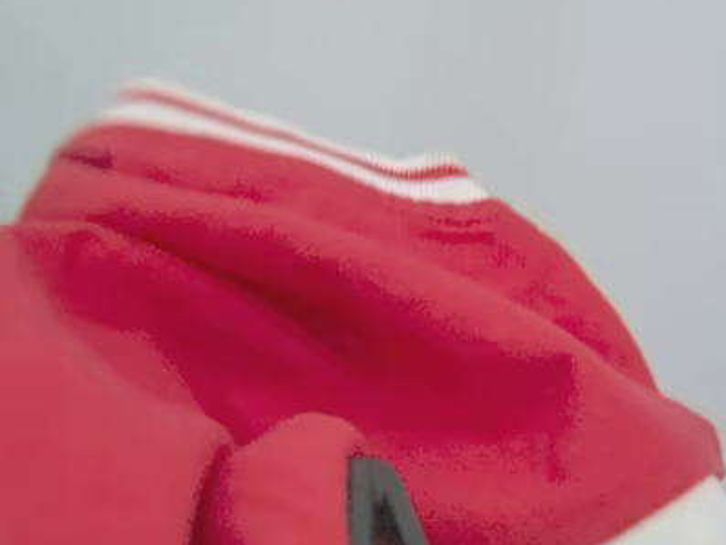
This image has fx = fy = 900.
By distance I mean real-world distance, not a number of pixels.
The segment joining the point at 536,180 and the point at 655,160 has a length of 3.4 inches.
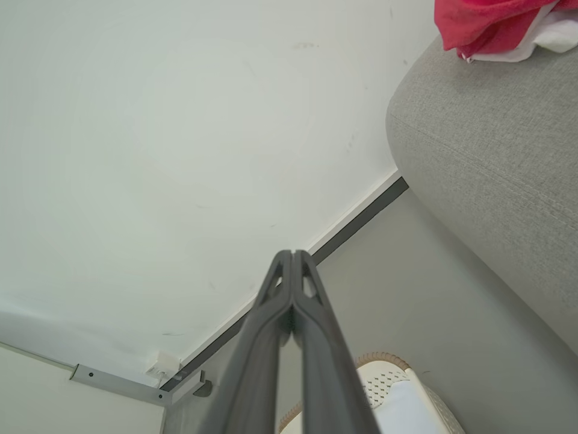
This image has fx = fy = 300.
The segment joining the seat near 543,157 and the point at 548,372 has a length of 13.8 inches.
